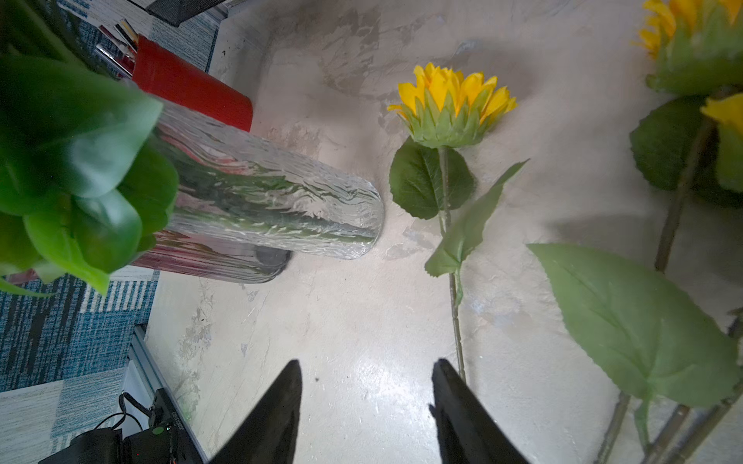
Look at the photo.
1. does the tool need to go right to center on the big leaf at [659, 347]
yes
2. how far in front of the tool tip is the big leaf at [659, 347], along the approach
~29 millimeters
